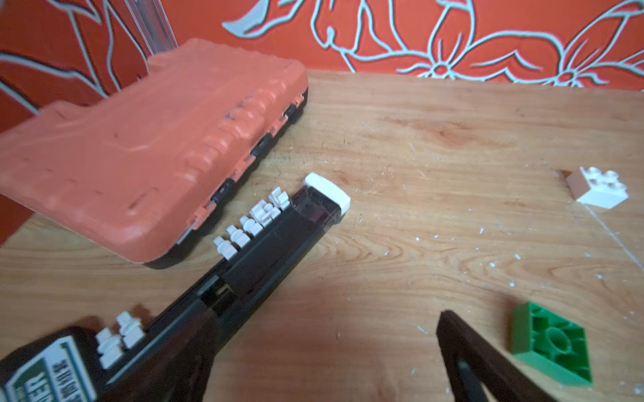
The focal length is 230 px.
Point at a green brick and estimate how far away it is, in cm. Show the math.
Pixel: (548, 339)
Endpoints: (541, 371), (566, 320)
Size in pixels = √((566 - 541)² + (371 - 320)²) = 57 px
Real size ≈ 3.7 cm
Distance from the camera = focal length · real size / size in pixels = 230 · 3.7 / 57 = 14.9 cm
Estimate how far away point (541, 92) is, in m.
0.374
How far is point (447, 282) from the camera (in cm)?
18.3
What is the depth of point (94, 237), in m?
0.141
